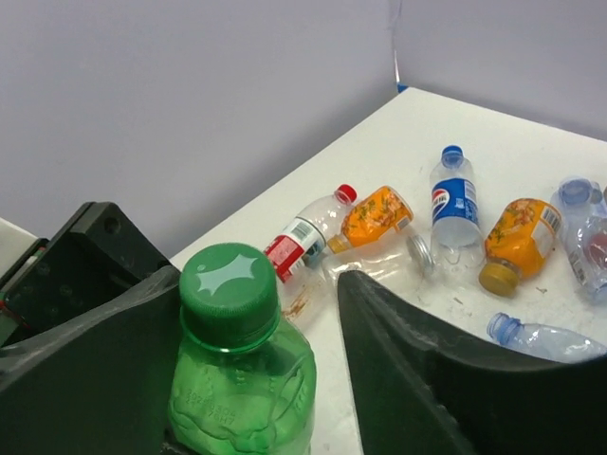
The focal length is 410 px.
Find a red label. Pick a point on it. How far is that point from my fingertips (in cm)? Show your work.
Where the fingertips would meet: pixel (261, 277), depth ≈ 14.9 cm
Red label: pixel (285, 251), depth ≈ 56.3 cm
Forward = object depth − fingertip depth = 56.3 − 14.9 = 41.4 cm
Right of the fingertips ≈ 2.4 cm
Down from the fingertips ≈ 1.6 cm
Straight-line distance = √(forward² + right² + down²) = √(41.4² + 2.4² + 1.6²) = 41.5 cm
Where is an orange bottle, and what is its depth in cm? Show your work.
Location: (520, 241)
Edge pixels: (491, 291), (544, 202)
Size in the image = √((544 − 491)² + (291 − 202)²) = 104 px
Real size ≈ 12.1 cm
Depth = focal length × real size / size in the image = 410 × 12.1 / 104 = 47.7 cm
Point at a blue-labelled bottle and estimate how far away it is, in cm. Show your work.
Location: (458, 255)
Edge pixels: (433, 209), (476, 207)
Size in the image = √((476 − 433)² + (209 − 207)²) = 43 px
Real size ≈ 5.3 cm
Depth = focal length × real size / size in the image = 410 × 5.3 / 43 = 50.5 cm
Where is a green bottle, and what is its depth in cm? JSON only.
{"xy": [247, 373], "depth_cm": 12.9}
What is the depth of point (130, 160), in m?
0.639
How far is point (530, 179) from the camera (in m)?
0.590
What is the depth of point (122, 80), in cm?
57.9
